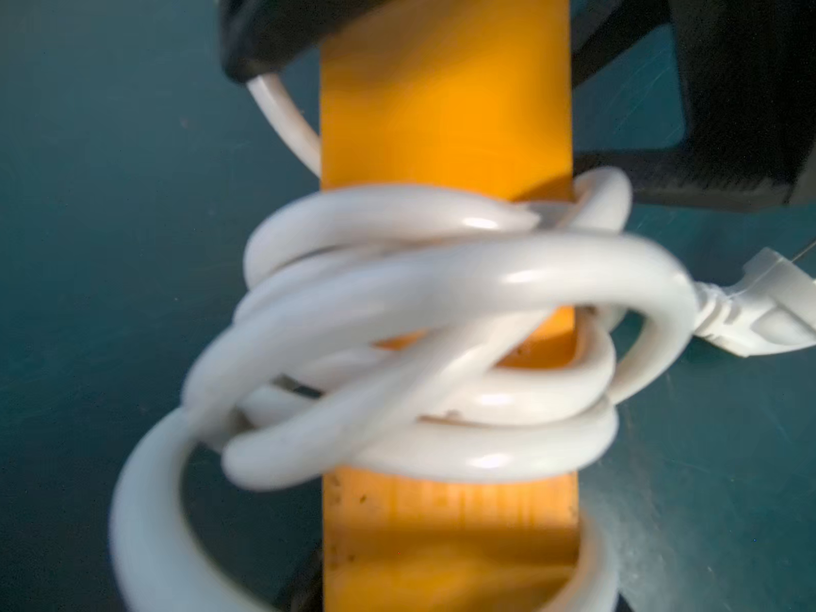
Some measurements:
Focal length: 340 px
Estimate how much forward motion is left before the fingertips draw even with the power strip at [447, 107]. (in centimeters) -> The power strip at [447, 107] is 0.9 cm ahead.
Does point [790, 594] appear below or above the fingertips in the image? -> In the image, point [790, 594] is below the fingertips.
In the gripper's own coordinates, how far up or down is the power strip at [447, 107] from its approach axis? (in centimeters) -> You'd move 9.4 cm up.
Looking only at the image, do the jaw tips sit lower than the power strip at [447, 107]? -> Yes.
